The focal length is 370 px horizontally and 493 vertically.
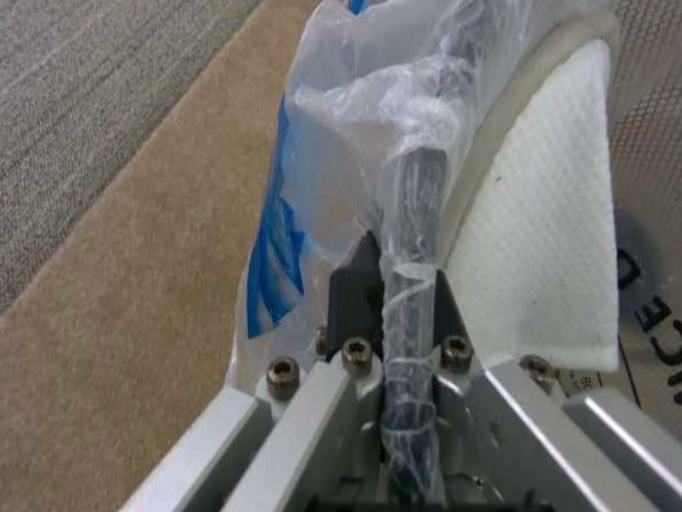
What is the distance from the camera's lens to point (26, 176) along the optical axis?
1.378 feet

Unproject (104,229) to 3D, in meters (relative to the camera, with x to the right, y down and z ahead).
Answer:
(-0.260, -0.022, 0.411)

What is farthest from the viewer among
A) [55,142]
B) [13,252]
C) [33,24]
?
[33,24]

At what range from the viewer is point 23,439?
313 mm

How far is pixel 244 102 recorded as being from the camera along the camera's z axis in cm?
53.7

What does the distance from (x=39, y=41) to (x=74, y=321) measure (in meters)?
0.342

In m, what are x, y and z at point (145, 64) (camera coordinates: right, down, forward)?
(-0.278, -0.205, 0.533)

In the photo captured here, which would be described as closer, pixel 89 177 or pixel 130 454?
pixel 130 454

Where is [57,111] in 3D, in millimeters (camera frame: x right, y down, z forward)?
(-355, -136, 467)

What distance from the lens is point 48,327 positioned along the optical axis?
355 millimetres

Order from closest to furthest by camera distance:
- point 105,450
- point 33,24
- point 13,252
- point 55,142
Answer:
point 105,450
point 13,252
point 55,142
point 33,24

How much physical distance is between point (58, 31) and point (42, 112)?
127 mm

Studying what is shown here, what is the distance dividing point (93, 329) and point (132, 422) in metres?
0.084

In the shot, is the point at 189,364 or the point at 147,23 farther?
the point at 147,23

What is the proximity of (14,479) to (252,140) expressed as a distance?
35.8cm

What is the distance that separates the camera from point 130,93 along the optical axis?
50.5cm

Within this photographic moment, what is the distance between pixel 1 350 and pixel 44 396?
0.054 m

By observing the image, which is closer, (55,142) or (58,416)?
(58,416)

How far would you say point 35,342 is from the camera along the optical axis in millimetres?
348

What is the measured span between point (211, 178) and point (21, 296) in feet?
0.689

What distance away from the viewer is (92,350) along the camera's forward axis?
1.162 feet

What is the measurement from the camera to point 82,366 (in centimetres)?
34.7

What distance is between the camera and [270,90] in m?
0.558
